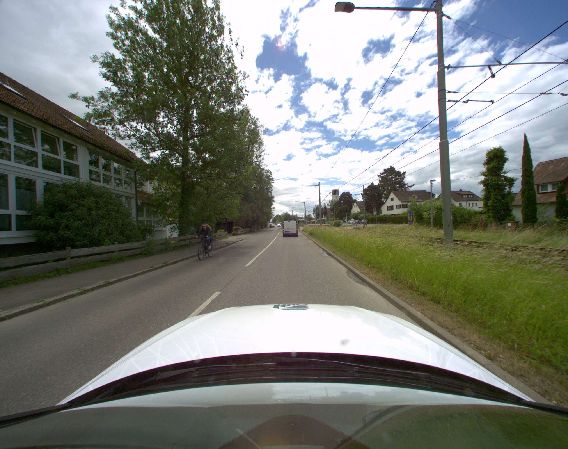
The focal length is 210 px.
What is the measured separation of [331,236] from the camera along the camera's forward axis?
51.3 ft

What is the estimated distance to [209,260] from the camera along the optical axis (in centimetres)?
976

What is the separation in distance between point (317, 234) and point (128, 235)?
1410cm

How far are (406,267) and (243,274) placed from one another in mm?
4424

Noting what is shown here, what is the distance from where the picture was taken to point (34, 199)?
9.80m

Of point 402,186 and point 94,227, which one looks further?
point 402,186

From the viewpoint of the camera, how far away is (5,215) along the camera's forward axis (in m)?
8.74

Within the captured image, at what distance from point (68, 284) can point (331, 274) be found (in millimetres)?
7413

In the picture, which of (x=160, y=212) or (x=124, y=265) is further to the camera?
(x=160, y=212)

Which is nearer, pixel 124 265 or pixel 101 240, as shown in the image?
pixel 124 265

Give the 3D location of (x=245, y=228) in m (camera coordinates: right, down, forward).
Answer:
(-7.60, 1.04, 38.50)

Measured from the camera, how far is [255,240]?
21.0 metres

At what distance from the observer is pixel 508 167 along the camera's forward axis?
891 inches

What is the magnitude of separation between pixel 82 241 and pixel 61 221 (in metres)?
1.19

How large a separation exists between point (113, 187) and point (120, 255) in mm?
6847

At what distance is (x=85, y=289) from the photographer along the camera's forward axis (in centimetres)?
551

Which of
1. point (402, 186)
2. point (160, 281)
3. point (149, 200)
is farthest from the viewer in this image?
point (402, 186)

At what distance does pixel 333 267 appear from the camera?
7382 mm

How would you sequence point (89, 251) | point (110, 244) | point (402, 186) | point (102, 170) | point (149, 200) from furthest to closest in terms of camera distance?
point (402, 186) → point (149, 200) → point (102, 170) → point (110, 244) → point (89, 251)

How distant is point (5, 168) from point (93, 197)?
2645 millimetres

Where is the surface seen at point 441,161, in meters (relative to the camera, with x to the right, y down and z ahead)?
(5.46, -2.16, 7.56)

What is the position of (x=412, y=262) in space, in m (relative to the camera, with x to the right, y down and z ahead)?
(3.08, 0.96, 5.28)

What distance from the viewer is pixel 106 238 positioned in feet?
31.7
